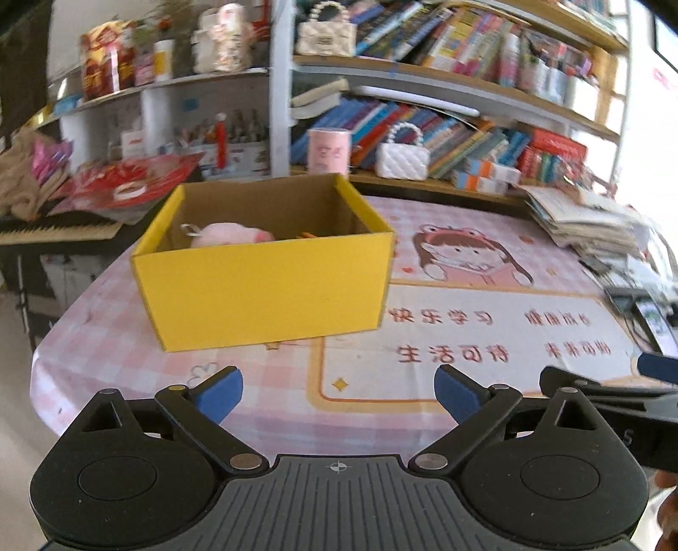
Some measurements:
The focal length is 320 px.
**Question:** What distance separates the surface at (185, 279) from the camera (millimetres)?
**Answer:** 258 mm

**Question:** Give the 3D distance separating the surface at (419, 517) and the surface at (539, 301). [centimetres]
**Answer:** 48.7 cm

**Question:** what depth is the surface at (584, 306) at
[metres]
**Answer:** 0.425 m

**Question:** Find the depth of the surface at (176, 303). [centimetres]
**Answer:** 26.9 cm

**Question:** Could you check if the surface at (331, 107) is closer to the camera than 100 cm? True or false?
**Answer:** true

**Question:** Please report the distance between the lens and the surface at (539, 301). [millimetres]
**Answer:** 427 mm

